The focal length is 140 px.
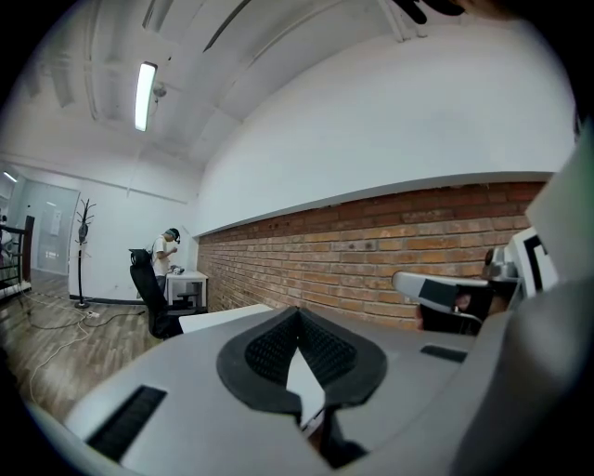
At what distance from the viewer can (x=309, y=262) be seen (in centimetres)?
83.9

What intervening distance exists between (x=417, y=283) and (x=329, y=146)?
807 mm

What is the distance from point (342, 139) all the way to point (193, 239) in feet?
10.458

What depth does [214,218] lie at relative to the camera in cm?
166.4

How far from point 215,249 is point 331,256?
1.775 metres

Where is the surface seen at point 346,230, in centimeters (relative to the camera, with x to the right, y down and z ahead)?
(26.5, -4.0, 72.0)

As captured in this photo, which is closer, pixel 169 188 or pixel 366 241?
pixel 366 241

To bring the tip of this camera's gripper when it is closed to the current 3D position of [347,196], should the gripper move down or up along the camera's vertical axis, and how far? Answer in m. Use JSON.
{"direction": "up", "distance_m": 0.250}

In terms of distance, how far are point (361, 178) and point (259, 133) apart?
1.315 metres

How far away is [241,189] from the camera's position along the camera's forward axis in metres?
1.267

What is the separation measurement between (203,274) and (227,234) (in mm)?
1160

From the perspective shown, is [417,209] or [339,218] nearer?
[417,209]

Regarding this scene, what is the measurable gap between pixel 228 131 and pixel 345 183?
2.547 metres

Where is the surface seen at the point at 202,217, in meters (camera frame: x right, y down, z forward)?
(-1.591, -0.349, 2.108)

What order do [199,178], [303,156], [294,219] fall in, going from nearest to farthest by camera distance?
[303,156] → [294,219] → [199,178]

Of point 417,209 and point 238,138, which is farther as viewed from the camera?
point 238,138

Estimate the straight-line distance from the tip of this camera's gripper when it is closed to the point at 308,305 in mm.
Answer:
771

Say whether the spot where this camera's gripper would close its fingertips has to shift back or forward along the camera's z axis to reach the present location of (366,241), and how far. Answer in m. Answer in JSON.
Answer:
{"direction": "forward", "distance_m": 0.537}

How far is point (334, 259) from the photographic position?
74.0 cm

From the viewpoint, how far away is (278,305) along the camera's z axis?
0.942 m

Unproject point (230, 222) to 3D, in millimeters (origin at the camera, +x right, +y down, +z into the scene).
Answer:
(-656, -149, 1313)

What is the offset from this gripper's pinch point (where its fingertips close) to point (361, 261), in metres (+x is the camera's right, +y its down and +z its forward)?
(0.309, 0.065, 0.537)

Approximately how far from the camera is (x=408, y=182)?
17.61 inches

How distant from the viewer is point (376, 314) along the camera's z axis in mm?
556

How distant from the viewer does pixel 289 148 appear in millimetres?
910

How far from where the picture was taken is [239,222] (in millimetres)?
1240

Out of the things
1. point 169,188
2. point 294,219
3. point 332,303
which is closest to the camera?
point 332,303
